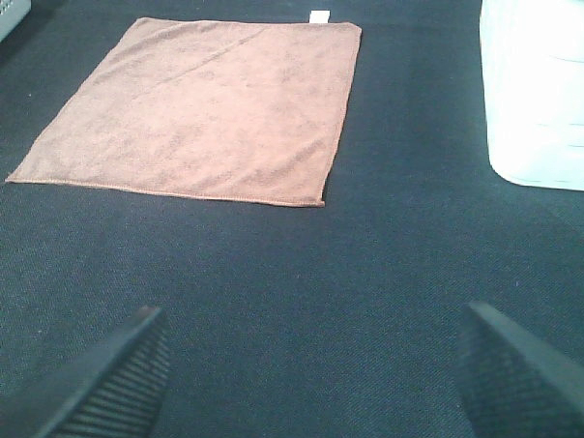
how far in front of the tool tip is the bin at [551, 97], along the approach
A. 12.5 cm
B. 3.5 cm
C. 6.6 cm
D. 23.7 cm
D
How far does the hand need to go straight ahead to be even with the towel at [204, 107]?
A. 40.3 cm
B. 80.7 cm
A
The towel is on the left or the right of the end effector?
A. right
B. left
B
